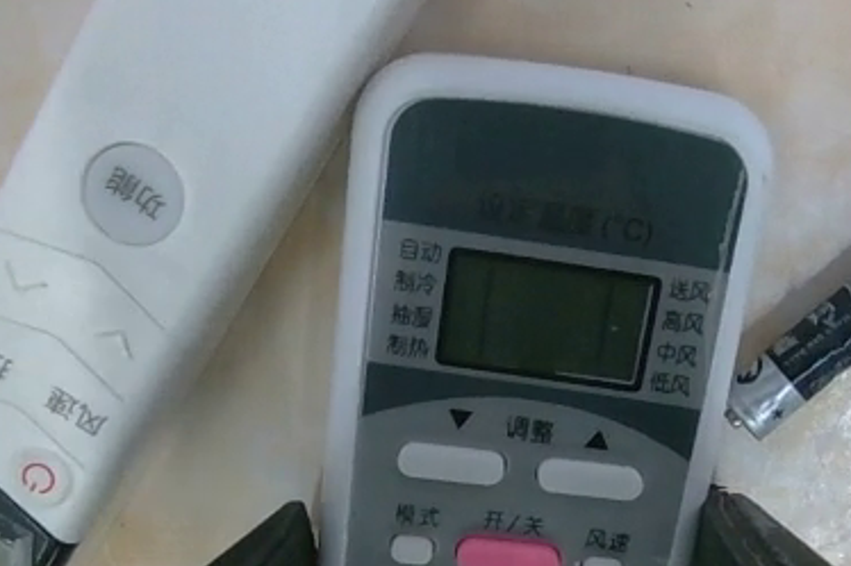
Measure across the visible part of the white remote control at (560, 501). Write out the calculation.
Actual size: about 5.1 cm
Edge pixels: (326, 470), (696, 519)
Size in the image = sqrt((696 - 326)^2 + (519 - 470)^2) = 373 px
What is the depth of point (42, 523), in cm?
12.7
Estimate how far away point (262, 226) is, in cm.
11.9
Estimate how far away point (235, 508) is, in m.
0.154
